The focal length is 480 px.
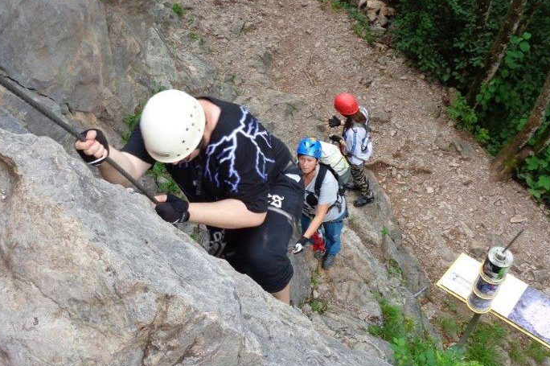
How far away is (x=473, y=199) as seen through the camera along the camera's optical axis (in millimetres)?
10291

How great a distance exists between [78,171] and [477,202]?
9.46 meters

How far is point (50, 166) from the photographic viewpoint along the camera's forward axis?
2.34 meters

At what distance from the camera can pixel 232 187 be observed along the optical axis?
3359 mm

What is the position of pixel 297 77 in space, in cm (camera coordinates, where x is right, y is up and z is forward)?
(54, 245, 1135)

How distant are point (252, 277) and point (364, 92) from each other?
8263 mm

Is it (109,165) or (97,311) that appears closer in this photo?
(97,311)

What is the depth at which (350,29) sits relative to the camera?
40.2 feet

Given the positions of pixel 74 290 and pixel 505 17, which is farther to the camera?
pixel 505 17

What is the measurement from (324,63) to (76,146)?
934cm

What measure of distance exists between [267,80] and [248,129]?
7737mm

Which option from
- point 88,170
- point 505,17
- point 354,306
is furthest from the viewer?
point 505,17

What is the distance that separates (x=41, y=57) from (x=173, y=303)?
12.9 feet

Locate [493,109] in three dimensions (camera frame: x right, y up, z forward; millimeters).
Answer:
(5084, 1697, 11284)

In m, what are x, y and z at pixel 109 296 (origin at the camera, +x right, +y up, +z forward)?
(-0.72, -0.50, 2.09)

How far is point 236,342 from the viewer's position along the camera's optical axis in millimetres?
2315

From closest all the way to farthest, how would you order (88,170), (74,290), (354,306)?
(74,290) → (88,170) → (354,306)

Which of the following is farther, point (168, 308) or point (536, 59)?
point (536, 59)

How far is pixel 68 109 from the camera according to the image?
559 cm

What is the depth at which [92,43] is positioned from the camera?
603cm

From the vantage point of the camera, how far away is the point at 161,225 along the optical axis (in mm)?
2653

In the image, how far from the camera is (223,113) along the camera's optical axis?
3353 mm

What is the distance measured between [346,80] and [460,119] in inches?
110
